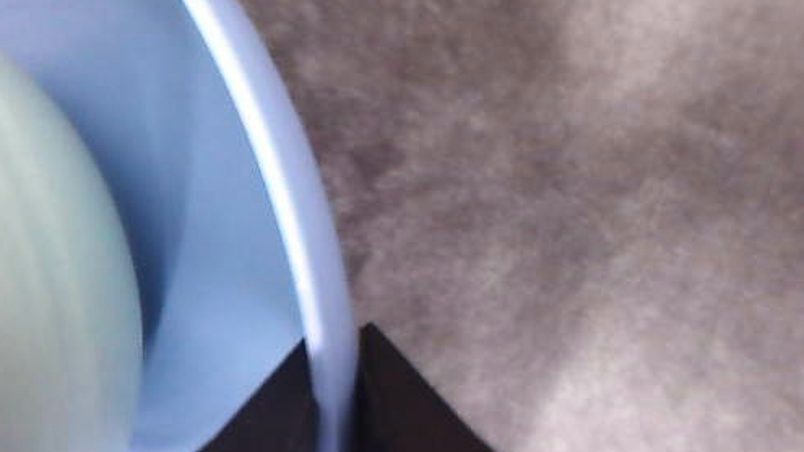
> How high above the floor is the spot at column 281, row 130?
4.7 centimetres
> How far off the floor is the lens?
12.7 centimetres
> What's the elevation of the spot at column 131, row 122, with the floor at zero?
2.1 centimetres
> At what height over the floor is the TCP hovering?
2.4 centimetres
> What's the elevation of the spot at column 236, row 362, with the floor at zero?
2.4 centimetres
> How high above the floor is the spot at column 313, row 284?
5.0 centimetres
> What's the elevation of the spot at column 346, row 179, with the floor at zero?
0.0 centimetres
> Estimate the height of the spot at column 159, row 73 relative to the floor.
2.3 centimetres
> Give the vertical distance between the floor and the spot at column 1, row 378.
7.1 centimetres
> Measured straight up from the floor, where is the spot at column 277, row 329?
2.5 centimetres
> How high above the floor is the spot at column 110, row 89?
2.1 centimetres
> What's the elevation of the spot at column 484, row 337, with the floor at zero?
0.0 centimetres
